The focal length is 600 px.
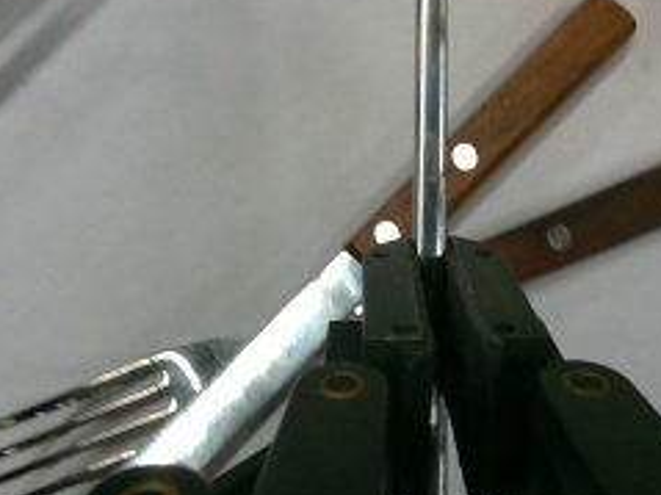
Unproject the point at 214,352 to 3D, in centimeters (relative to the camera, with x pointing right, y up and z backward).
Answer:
(-2.8, -2.6, -15.1)

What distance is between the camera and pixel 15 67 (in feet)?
0.557

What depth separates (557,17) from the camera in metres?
0.163

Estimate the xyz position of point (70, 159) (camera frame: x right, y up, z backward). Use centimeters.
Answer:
(-6.8, 2.3, -16.5)

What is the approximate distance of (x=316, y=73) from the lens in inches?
6.49

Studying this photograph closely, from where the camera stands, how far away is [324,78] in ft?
0.539

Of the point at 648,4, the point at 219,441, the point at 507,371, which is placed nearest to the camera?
the point at 507,371

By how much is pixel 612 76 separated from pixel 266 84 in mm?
95

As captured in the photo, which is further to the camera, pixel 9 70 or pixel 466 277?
pixel 9 70

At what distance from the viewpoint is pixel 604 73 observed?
0.159m

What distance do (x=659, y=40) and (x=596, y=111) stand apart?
29 mm

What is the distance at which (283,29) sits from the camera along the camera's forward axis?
16.8 centimetres

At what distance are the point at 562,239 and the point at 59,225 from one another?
12.8 centimetres

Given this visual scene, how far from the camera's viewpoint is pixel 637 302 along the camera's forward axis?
14.9cm

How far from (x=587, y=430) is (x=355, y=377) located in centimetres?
2.7

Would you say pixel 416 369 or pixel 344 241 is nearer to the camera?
pixel 416 369

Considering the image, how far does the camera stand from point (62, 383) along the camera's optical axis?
154 millimetres
